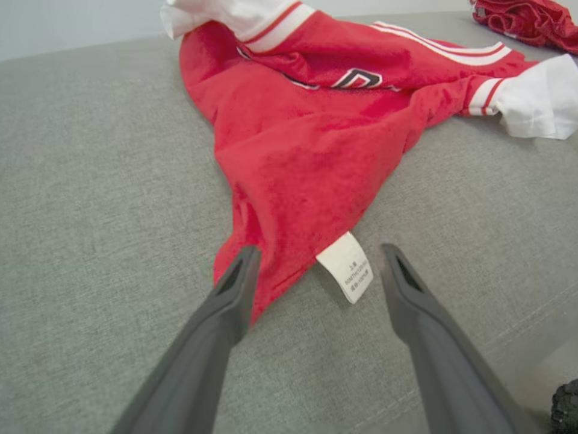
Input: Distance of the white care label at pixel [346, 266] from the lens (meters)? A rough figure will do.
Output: I'd say 0.15 m.
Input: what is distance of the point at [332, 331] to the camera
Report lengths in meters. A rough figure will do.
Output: About 0.16 m.
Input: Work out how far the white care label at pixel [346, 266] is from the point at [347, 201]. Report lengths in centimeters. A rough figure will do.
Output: Around 4 cm, point to point.
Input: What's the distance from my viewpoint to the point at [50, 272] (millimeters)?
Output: 156 mm.
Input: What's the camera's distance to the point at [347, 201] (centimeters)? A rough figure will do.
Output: That's 16 cm.
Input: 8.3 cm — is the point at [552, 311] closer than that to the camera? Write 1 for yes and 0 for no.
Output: 0
